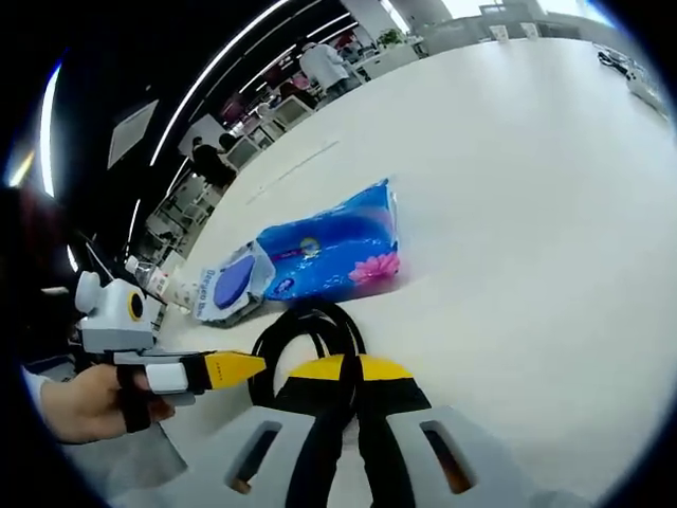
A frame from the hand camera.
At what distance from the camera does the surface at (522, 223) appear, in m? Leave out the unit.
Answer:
0.111
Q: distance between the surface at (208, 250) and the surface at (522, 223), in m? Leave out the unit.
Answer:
0.641
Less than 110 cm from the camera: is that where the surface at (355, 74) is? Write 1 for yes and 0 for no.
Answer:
0
